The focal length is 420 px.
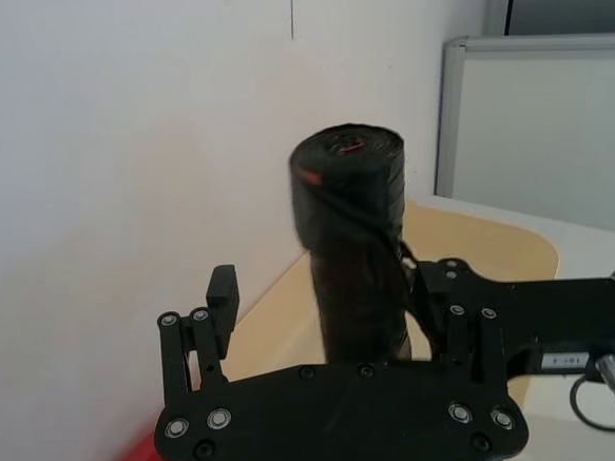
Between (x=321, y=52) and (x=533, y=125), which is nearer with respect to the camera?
(x=321, y=52)

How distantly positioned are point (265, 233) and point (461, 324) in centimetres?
30.9

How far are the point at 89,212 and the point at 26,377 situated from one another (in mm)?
105

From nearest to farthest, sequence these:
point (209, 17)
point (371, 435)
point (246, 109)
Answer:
point (371, 435) < point (209, 17) < point (246, 109)

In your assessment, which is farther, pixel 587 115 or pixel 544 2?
pixel 544 2

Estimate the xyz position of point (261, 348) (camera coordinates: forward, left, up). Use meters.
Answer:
(0.449, 0.050, -0.128)

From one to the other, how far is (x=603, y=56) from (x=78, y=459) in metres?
0.81

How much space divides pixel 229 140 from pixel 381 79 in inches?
10.85

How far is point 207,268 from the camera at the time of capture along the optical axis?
37.4cm

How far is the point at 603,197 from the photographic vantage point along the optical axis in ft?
2.31

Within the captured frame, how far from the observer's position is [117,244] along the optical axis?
0.946ft

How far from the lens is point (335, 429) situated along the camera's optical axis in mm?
105

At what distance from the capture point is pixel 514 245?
50.1 cm

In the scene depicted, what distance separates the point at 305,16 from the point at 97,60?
0.695ft

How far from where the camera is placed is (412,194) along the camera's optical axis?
2.463 feet

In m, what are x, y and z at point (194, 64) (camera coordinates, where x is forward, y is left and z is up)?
(0.303, 0.082, 0.120)

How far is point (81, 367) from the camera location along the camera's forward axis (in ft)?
0.92

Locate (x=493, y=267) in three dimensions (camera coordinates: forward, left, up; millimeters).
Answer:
(531, -241, -48)

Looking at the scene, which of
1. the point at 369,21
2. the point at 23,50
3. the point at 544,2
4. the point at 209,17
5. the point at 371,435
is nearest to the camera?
the point at 371,435

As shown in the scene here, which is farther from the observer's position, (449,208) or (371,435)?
(449,208)

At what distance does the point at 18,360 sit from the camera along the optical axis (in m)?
0.24

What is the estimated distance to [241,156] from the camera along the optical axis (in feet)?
1.23

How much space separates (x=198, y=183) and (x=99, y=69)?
0.12 meters
